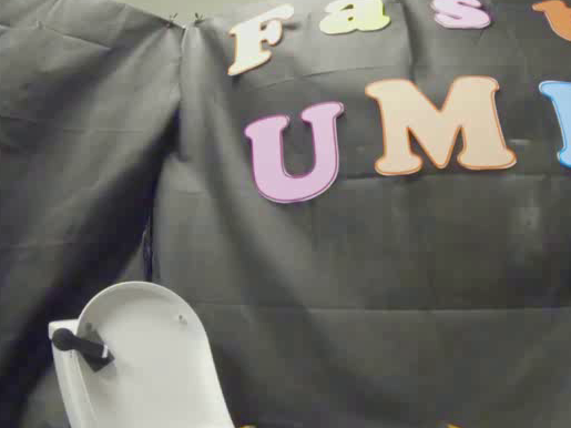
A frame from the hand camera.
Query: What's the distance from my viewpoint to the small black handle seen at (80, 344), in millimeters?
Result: About 533mm.
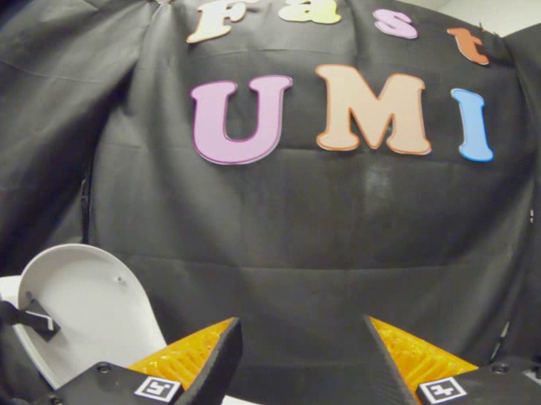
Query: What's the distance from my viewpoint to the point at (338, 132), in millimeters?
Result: About 627mm.
